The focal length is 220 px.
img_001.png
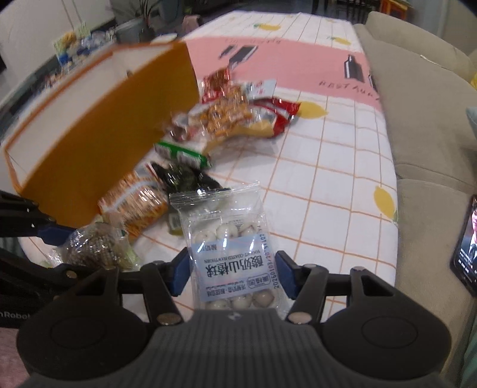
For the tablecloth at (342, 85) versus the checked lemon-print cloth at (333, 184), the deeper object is the tablecloth.
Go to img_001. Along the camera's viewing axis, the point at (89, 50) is 112.5cm out.
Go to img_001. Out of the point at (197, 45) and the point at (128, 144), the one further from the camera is the point at (197, 45).
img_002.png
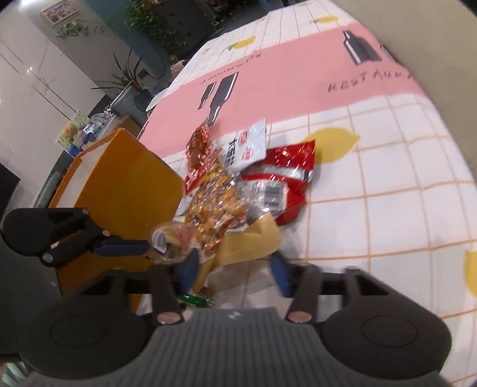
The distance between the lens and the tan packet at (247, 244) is 15.0cm.
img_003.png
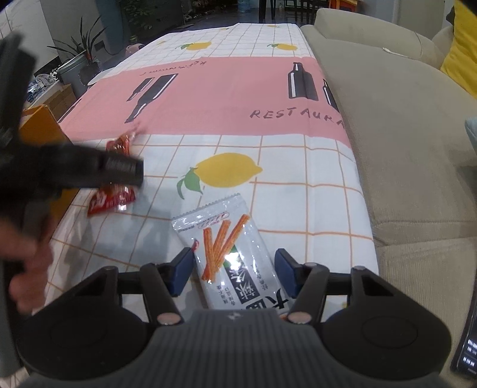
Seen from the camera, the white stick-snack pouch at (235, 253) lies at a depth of 14.0cm.
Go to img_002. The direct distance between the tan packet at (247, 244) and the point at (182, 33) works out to 314.3cm.
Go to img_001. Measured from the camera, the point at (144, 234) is 23.2cm away.
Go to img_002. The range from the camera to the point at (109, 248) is 15.4cm.
